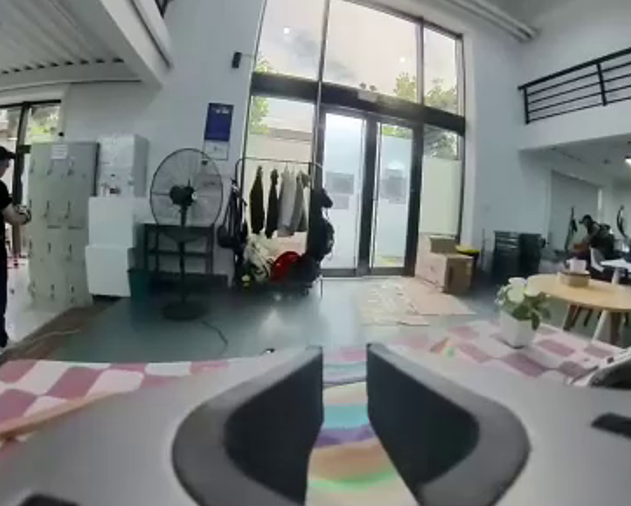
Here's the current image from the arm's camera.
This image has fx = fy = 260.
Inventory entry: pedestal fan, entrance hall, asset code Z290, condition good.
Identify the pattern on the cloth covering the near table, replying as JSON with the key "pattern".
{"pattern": "checkered"}
Estimate depth: the spot at pixel x=236, y=168. No need to be exact.
288 cm
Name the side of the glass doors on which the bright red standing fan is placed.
The standing fan is to the left of the glass doors, but it is black or dark grey rather than bright red.
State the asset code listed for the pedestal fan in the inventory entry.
The asset code listed for the pedestal fan is Z290.
Which object lies further away from the lens, the spot at pixel x=234, y=227 or the spot at x=344, y=458?
the spot at pixel x=234, y=227
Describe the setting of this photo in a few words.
Indoor room with tall glass doors
What depth would a depth sensor at the camera report for the spot at pixel x=302, y=178? No need to be exact.
292 cm
What distance is the spot at pixel x=401, y=218 from the camera at? No need to be exact.
380 cm
